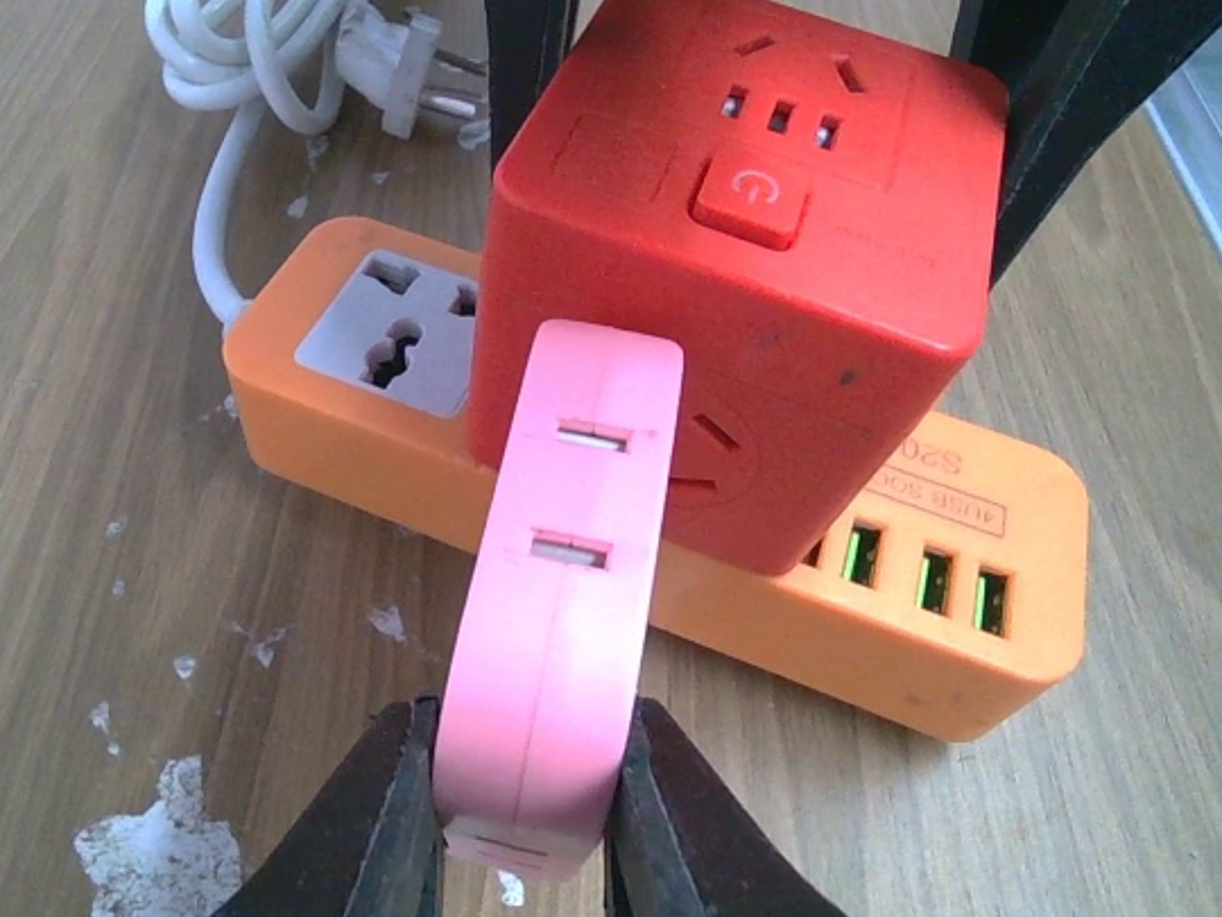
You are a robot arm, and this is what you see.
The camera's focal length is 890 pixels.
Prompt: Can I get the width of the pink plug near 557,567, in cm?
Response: Looks like 1.8cm.

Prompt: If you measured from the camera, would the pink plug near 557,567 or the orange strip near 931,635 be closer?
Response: The pink plug, I think.

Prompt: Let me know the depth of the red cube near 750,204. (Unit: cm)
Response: 10.1cm or so.

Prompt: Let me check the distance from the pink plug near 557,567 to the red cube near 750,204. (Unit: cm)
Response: ~4.7cm

